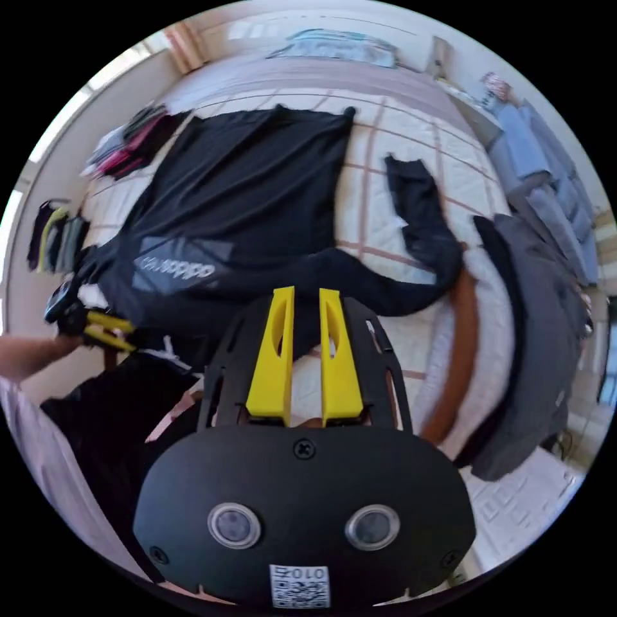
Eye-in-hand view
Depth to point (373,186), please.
283 millimeters

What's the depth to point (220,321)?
276 millimeters

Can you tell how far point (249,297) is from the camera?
272 millimeters

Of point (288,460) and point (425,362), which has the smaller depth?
point (288,460)

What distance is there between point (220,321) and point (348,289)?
209 millimeters

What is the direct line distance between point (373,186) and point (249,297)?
306 millimeters

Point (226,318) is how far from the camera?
274 millimeters

